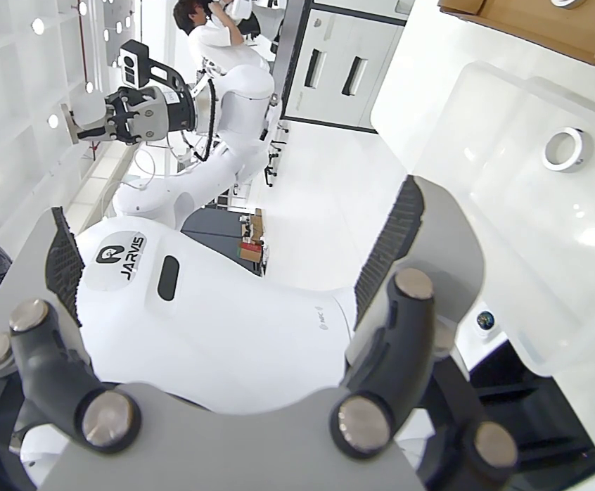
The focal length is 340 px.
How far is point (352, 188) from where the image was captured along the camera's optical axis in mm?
2984

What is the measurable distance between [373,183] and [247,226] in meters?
2.644

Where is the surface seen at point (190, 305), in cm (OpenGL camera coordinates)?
(-13.4, -7.5, -41.1)

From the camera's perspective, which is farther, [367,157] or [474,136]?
[367,157]

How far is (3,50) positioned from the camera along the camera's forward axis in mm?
3280

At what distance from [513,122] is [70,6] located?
6.494 meters

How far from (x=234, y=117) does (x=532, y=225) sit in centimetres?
41.5

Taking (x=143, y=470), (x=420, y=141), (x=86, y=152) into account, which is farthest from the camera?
(x=86, y=152)

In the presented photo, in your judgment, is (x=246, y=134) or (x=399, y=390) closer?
(x=399, y=390)

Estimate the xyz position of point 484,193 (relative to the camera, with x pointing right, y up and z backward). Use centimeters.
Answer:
(26.3, 7.4, -51.9)

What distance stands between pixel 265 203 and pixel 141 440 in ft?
17.353

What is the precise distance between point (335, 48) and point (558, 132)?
73.0 centimetres

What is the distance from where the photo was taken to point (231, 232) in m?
4.797

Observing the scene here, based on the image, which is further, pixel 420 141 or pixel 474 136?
pixel 420 141

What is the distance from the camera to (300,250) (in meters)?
3.925

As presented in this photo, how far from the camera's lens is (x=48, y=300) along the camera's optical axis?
8.0 cm

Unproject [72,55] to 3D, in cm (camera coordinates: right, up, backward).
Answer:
(-369.5, 307.1, -460.8)

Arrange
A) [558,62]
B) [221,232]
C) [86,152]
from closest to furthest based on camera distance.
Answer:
[558,62], [221,232], [86,152]

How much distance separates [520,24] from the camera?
0.452 meters

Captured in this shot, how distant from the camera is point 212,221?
15.956 ft

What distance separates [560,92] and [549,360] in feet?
0.995

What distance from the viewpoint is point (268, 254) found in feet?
15.243

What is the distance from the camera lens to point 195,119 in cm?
43.4
